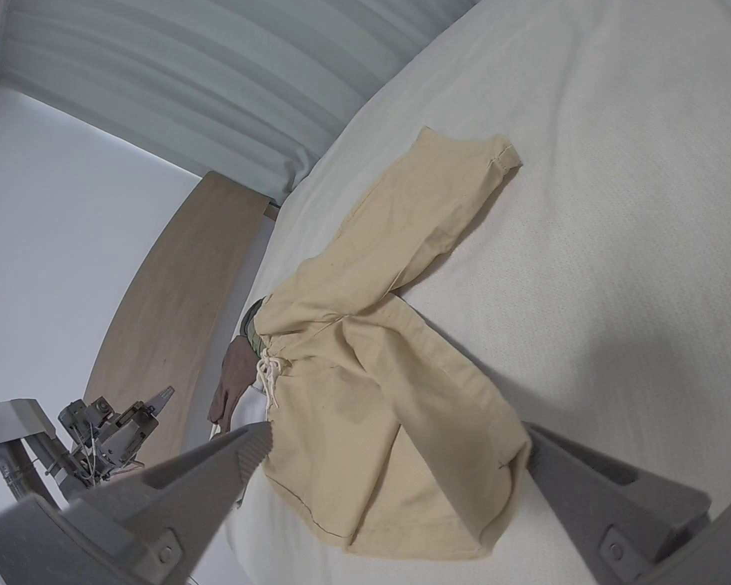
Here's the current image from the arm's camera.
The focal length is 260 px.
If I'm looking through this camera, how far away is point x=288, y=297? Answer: 18 in
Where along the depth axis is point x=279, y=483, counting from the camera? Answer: 11 in
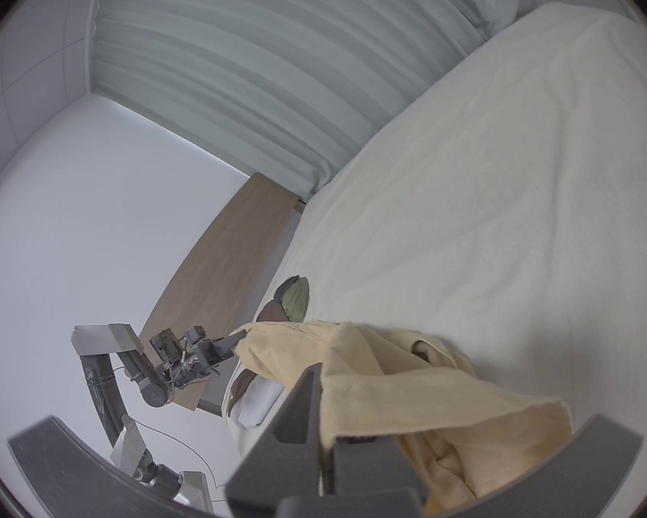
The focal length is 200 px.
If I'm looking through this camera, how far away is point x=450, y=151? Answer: 14 in
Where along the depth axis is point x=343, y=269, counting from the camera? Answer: 19 in
